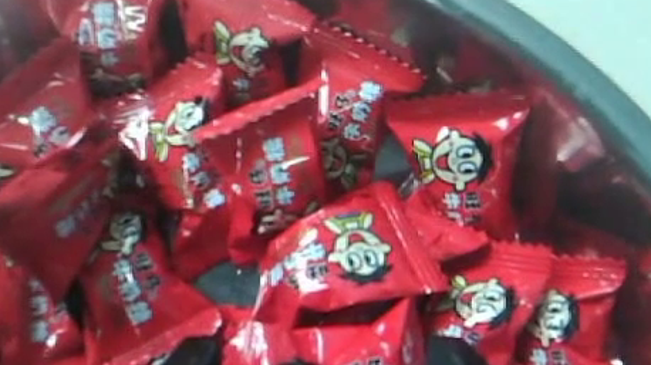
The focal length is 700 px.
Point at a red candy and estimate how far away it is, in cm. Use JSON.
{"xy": [461, 137], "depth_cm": 15.1}
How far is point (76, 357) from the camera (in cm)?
14.7
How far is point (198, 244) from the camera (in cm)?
16.0
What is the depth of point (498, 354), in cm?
14.3
